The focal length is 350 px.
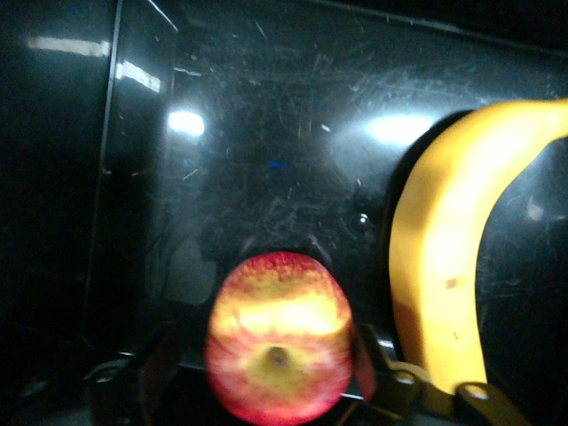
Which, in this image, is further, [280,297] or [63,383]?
[63,383]

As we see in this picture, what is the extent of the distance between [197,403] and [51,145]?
0.15 meters

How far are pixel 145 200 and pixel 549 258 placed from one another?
0.23m

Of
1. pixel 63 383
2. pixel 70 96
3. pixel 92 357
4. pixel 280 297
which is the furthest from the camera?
pixel 92 357

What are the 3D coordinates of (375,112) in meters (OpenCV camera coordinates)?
(0.048, -0.056, 0.185)

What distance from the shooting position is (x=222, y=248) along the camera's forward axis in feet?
0.65

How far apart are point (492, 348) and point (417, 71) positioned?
169 mm

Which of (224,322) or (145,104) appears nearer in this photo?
(224,322)

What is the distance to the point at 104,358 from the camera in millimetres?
205

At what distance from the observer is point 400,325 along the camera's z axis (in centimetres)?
18.2

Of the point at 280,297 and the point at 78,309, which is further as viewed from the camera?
the point at 78,309

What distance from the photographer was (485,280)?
0.20 meters

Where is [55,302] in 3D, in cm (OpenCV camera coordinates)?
(-12.0, 4.4, 17.7)

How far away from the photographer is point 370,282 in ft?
0.66

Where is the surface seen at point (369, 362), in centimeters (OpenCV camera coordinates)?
(3.0, 5.3, 12.4)

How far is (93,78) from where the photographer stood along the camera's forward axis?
0.17 meters

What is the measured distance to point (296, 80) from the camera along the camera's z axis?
0.18 m

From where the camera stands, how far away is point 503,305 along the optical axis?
0.665 ft

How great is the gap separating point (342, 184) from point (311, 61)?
67 millimetres

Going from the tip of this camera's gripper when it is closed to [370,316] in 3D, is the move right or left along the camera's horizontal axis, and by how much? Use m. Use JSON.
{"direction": "right", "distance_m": 0.060}

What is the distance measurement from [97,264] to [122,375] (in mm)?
110

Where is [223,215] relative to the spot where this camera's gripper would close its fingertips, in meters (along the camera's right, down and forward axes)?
(-0.026, -0.063, 0.031)

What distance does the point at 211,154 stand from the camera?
190mm

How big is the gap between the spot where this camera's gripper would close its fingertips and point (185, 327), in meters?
0.07

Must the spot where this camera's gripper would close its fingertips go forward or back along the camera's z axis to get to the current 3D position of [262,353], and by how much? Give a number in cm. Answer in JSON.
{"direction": "back", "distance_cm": 3.0}

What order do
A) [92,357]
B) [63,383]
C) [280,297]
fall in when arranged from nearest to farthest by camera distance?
[280,297]
[63,383]
[92,357]

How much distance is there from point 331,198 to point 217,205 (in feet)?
0.21
